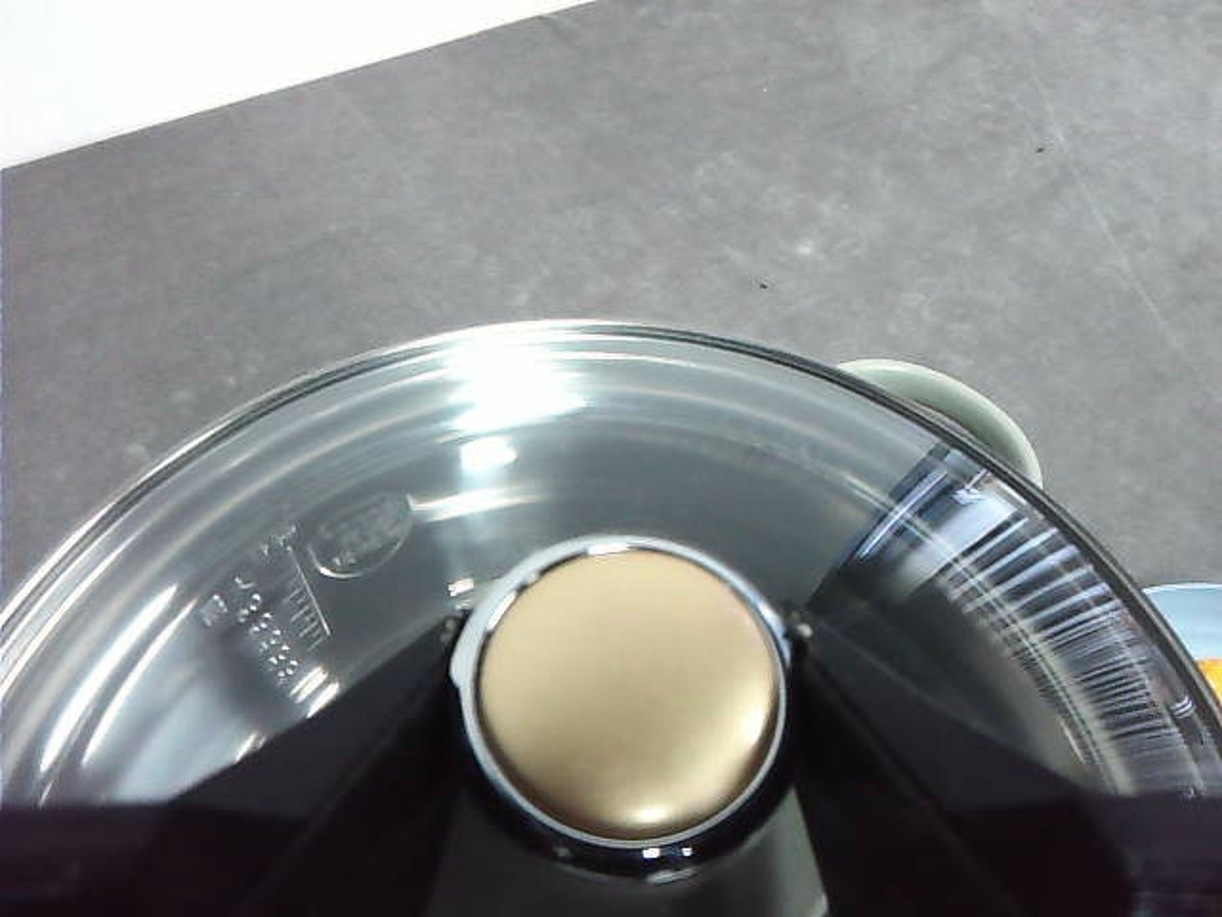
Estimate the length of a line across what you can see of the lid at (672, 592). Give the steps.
True span ~ 23.8 cm
Edge pixels: (20, 592), (1138, 592)
Apparent span = 1138 - 20 = 1118 px
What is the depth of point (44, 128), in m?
0.491
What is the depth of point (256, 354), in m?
0.409
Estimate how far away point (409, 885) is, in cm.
10.8
